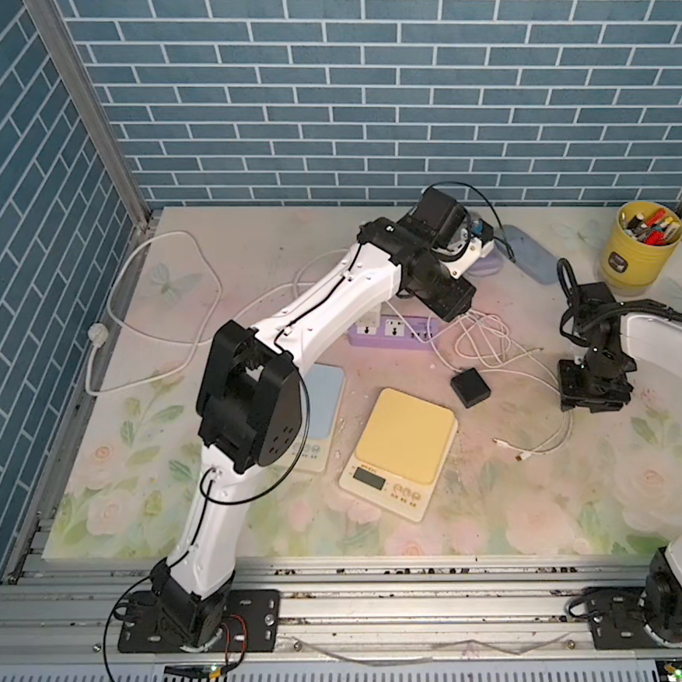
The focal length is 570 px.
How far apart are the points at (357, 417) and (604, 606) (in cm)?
43.5
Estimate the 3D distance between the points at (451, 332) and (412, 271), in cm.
39.0
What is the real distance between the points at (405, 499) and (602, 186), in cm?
77.4
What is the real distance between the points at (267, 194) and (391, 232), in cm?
64.4
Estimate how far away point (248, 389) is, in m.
0.576
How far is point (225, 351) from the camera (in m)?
0.545
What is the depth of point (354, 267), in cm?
62.3
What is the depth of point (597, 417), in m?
0.933
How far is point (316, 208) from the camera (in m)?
1.279
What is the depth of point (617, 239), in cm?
101.4
